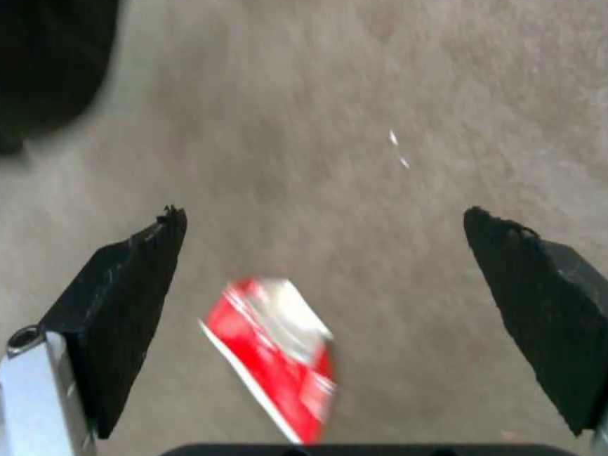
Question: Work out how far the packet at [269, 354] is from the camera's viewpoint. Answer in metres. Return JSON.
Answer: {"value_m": 0.401}

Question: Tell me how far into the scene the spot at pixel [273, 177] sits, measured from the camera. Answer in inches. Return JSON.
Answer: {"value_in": 19.2}

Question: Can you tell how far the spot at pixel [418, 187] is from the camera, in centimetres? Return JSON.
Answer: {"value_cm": 44.4}

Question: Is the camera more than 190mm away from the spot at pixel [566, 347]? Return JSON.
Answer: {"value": false}

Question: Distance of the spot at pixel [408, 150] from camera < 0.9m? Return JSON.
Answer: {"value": true}

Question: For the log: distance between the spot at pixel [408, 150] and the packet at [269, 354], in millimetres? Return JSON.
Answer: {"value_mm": 269}

